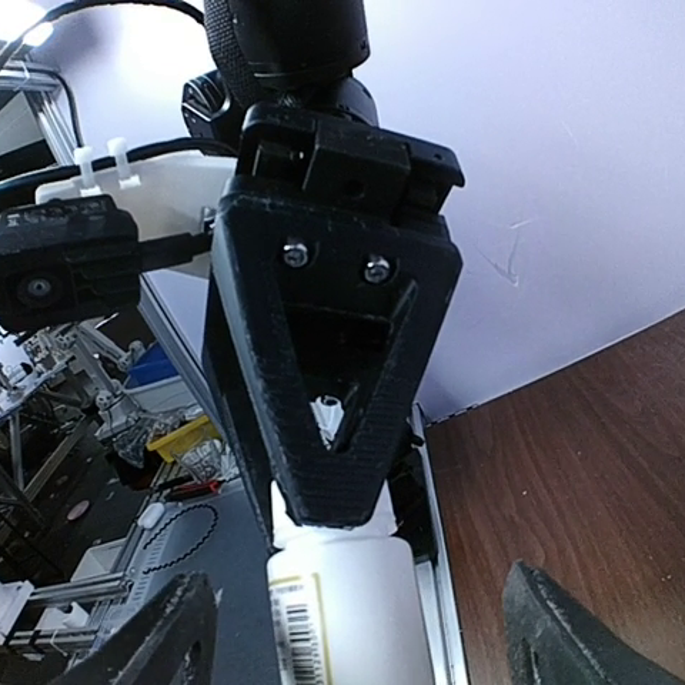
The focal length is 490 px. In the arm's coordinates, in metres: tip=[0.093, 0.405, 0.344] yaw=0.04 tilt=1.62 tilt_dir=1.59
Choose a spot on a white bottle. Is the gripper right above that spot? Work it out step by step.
White bottle: pixel (346, 595)
Where the gripper would land: (358, 598)
Offset right in the picture ≈ 0.001 m
Offset up in the picture ≈ -0.005 m
Picture right, in the arm's axes = (cos(yaw), sin(yaw)) = (cos(0.04), sin(0.04)) = (0.999, 0.040)
Picture up, in the arm's axes = (-sin(yaw), cos(yaw)) = (-0.040, 0.999)
Move = offset right * picture right + offset up * picture up = 0.001 * (0.999, 0.040) + (-0.005) * (-0.040, 0.999) = (0.001, -0.005) m
Goal = tip + move = (0.093, 0.405) + (0.001, -0.005) = (0.094, 0.400) m
Length of the move = sqrt(0.001^2 + (-0.005)^2) = 0.005 m
Lined up (within 0.02 m)? 0.005 < 0.02, so yes
